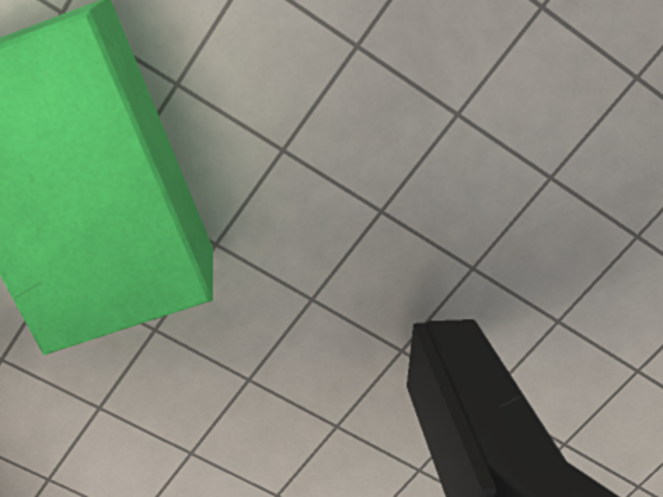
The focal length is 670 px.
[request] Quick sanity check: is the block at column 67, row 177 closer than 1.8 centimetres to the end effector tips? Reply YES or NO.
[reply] NO
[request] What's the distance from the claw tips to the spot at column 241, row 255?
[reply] approx. 22 millimetres
